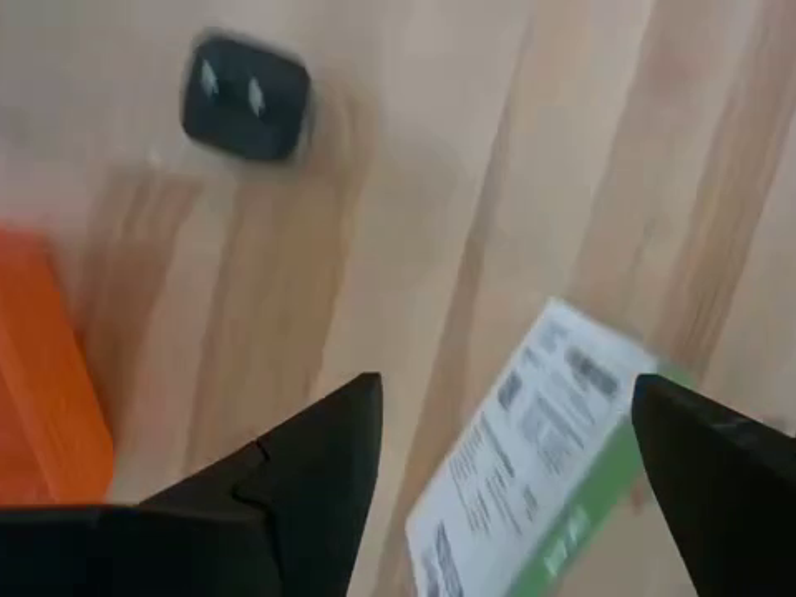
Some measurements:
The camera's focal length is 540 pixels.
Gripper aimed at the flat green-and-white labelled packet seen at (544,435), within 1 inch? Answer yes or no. no
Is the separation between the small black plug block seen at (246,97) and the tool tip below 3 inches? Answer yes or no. no
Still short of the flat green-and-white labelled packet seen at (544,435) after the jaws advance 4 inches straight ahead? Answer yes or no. no
